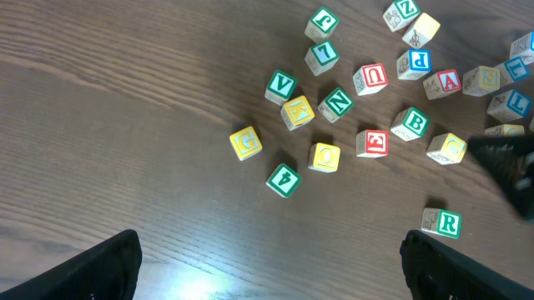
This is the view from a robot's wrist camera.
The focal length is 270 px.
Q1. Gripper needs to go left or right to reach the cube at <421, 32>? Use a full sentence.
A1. From the hand's current position, the cube at <421, 32> is to the right.

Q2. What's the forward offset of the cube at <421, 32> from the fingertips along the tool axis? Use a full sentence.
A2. In the pointing direction, the distance still to close between the jaws and the cube at <421, 32> is 12.9 in.

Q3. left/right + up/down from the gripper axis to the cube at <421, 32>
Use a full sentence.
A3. The sideways and vertical offset from the gripper's axis to the cube at <421, 32> is 8.2 in to the right and 2.2 in up.

